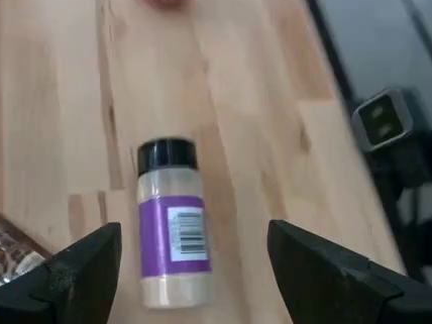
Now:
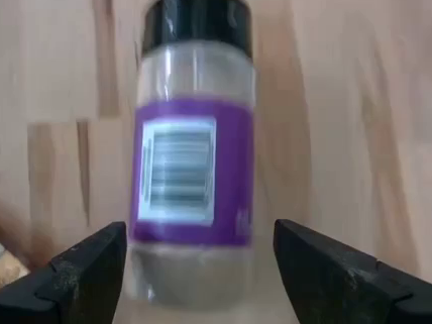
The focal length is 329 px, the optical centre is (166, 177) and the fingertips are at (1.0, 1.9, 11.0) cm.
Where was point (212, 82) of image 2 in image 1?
[180, 186]
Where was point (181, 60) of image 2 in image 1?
[163, 175]
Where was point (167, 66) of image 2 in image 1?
[156, 179]
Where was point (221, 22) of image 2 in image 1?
[182, 156]
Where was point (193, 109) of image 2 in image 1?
[173, 201]
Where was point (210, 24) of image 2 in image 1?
[176, 156]
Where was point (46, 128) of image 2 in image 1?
[79, 197]
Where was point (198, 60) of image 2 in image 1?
[172, 176]
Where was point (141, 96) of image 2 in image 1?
[143, 195]
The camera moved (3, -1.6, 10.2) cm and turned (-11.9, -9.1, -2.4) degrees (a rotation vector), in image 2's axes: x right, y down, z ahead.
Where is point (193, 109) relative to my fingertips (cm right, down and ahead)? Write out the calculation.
Match in image 1: (173, 201)
Lens distortion: small
Corrected for the turn = (173, 201) rotated by (11.9, 9.1, 2.4) degrees = (227, 133)
Parallax in x = 227 - 193 = 34 px
Pixels from centre = 227 - 166 = 61 px
Depth = (focal length · move right - pixels from centre · move ahead) / parallax = (329 · 3 - 61 · 10.2) / 34 = (987 - 622.2) / 34 = 364.8 / 34 = 10.7 cm
Right of the camera = (x - centre x) · depth / focal length = (193 - 166) · 10.7 / 329 = 0.9 cm
Down from the camera = (y - centre y) · depth / focal length = (109 - 177) · 10.7 / 329 = -2.2 cm
Offset = (right, down, depth) - fingertips = (0.9, -2.2, 10.7) - (1.0, 1.9, 11.0) = (-0.1, -4.1, -0.3) cm
If I closed now, would that point be between the fingertips? no
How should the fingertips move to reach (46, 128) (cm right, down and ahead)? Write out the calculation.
Match in image 1: (79, 197)
Lens distortion: small
Corrected for the turn = (79, 197) rotated by (11.9, 9.1, 2.4) degrees = (133, 126)
Parallax in x = 133 - 46 = 87 px
Pixels from centre = 133 - 166 = -33 px
Depth = (focal length · move right - pixels from centre · move ahead) / parallax = (329 · 3 - (-33) · 10.2) / 87 = (987 - (-336.6)) / 87 = 1323.6 / 87 = 15.2 cm
Right of the camera = (x - centre x) · depth / focal length = (46 - 166) · 15.2 / 329 = -5.5 cm
Down from the camera = (y - centre y) · depth / focal length = (128 - 177) · 15.2 / 329 = -2.3 cm
Offset = (right, down, depth) - fingertips = (-5.5, -2.3, 15.2) - (1.0, 1.9, 11.0) = (-6.5, -4.2, 4.2) cm
If I closed now, would that point be between the fingertips? no
